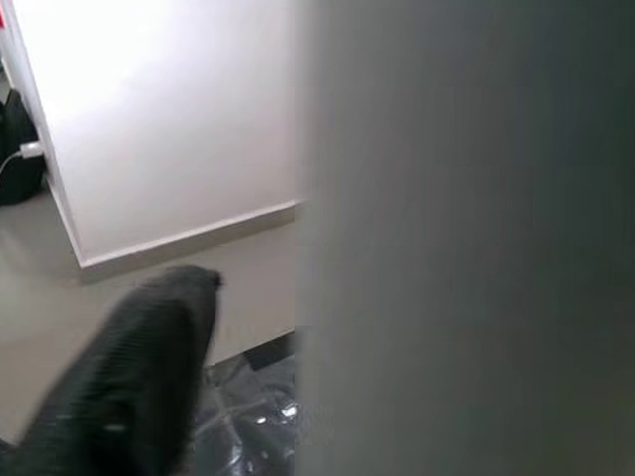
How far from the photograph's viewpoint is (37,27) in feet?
3.178

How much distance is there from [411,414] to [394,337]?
0.034ft

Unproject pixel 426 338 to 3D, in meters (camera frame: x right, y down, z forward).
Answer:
(0.014, 0.013, 0.066)

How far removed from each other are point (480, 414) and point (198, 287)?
53 millimetres

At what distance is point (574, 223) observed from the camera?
0.055 m

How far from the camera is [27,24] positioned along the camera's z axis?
96.0cm

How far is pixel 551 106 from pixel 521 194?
0.087 ft

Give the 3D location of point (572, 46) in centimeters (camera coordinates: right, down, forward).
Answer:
(3.7, -2.7, 7.3)

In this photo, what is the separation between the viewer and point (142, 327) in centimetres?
7.6

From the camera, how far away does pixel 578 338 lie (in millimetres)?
56

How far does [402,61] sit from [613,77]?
34mm

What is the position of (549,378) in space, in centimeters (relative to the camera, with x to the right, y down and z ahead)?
(2.6, 1.6, 5.8)

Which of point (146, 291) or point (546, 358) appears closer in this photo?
point (546, 358)

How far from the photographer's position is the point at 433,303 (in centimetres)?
6.5

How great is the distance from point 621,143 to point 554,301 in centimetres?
3.1

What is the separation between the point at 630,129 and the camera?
7.1cm

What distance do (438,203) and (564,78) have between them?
0.030 meters

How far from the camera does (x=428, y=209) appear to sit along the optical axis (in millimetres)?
64

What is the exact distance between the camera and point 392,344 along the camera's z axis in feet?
0.230
